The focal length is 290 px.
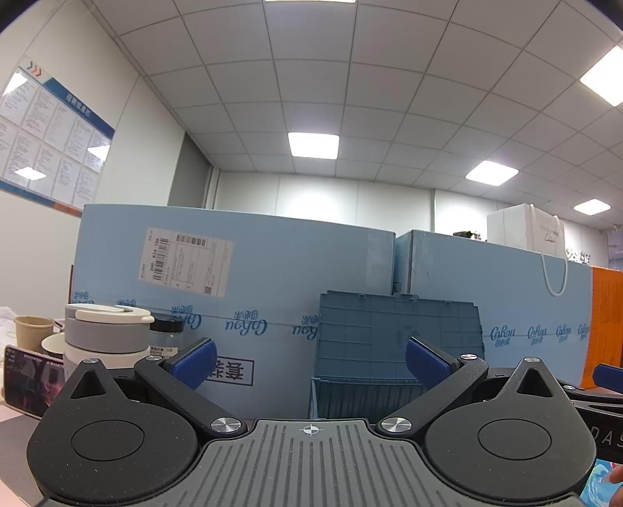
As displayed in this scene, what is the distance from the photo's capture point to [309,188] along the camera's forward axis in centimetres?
417.0

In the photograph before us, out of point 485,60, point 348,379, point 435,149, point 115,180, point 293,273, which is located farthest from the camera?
point 435,149

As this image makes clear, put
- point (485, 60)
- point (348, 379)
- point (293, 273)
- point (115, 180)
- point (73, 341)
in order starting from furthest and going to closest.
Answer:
1. point (115, 180)
2. point (485, 60)
3. point (293, 273)
4. point (348, 379)
5. point (73, 341)

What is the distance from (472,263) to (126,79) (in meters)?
2.75

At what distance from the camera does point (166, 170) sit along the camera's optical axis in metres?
2.79

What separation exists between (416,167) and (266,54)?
8.011ft

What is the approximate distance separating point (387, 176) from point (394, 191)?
0.31m

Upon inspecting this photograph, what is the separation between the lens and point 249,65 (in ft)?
6.22

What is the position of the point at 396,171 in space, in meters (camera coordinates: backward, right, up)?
(-3.675, 1.145, 1.333)

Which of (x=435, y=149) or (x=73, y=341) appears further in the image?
(x=435, y=149)

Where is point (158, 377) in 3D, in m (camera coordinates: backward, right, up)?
(-0.079, -0.049, -0.034)

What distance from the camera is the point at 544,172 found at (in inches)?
106.02

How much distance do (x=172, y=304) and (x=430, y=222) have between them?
4221 millimetres

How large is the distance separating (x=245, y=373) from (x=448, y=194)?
4.44m

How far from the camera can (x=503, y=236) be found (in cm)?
45.9

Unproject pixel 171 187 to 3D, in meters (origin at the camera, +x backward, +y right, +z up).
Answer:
(-2.957, -1.609, 0.932)

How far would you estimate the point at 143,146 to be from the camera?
224.8 centimetres

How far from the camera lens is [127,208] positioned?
34.5 cm

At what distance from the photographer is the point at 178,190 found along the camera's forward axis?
314.1 centimetres

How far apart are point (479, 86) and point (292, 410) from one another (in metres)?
2.58

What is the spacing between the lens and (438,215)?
3975 millimetres

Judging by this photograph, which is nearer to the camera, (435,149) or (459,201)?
(435,149)
